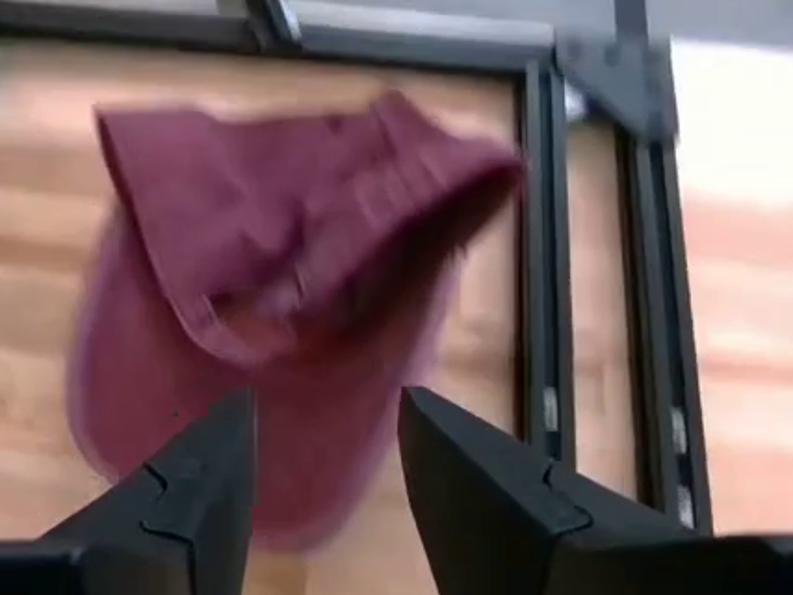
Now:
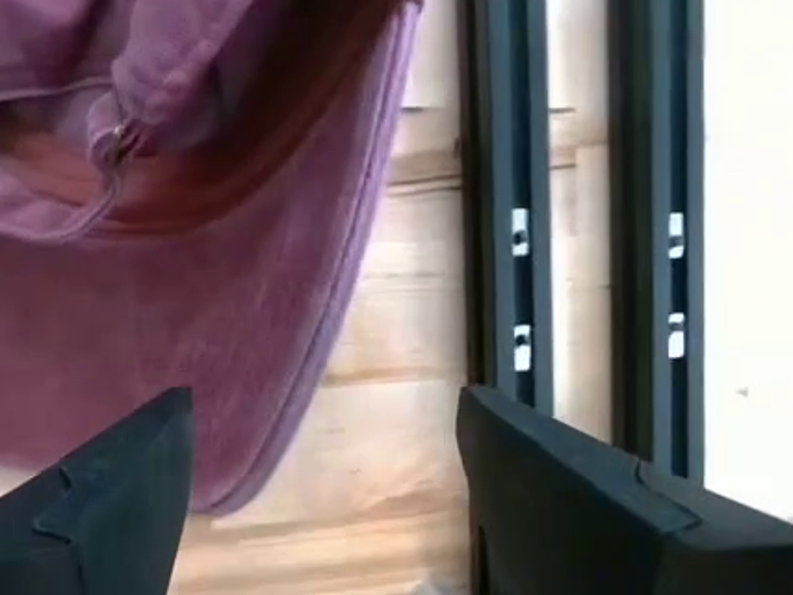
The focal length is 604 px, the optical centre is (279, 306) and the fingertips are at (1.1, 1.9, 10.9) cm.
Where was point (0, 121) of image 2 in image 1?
[227, 302]
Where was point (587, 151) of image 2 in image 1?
[613, 371]
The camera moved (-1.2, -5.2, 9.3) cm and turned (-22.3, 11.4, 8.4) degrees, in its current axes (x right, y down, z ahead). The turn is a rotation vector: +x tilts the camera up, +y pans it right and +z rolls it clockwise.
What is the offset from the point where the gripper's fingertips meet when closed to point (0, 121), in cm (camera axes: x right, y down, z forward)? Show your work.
Match in image 1: (227, 302)
Lens distortion: small
With the camera's turn undone = (227, 302) rotated by (22.3, -11.4, -8.4) degrees = (72, 67)
Shift in x = 72 − 0 = 72 px
Pixels from centre = 72 − 279 = -207 px
Depth = (focal length × move right − pixels from centre × move ahead) / shift = (604 × (-1.2) − (-207) × 9.3) / 72 = (-724.8 − (-1925.1)) / 72 = 1200.3 / 72 = 16.7 cm
Right of the camera = (x − centre x) × depth / focal length = (0 − 279) × 16.7 / 604 = -7.7 cm
Down from the camera = (y − centre y) × depth / focal length = (121 − 306) × 16.7 / 604 = -5.1 cm
From the fingertips = (right, down, depth) − fingertips = (-7.7, -5.1, 16.7) − (1.1, 1.9, 10.9) = (-8.8, -7.0, 5.8) cm
Between the fingers? no
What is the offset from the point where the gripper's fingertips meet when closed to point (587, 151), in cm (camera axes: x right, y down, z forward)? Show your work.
Match in image 1: (613, 371)
Lens distortion: small
With the camera's turn undone = (613, 371) rotated by (22.3, -11.4, -8.4) degrees = (469, 95)
Shift in x = 469 − 587 = -118 px
Pixels from centre = 469 − 279 = 190 px
Depth = (focal length × move right − pixels from centre × move ahead) / shift = (604 × (-1.2) − 190 × 9.3) / (-118) = (-724.8 − 1767) / (-118) = -2491.8 / (-118) = 21.1 cm
Right of the camera = (x − centre x) × depth / focal length = (587 − 279) × 21.1 / 604 = 10.8 cm
Down from the camera = (y − centre y) × depth / focal length = (151 − 306) × 21.1 / 604 = -5.4 cm
From the fingertips = (right, down, depth) − fingertips = (10.8, -5.4, 21.1) − (1.1, 1.9, 10.9) = (9.7, -7.3, 10.2) cm
Between the fingers? no
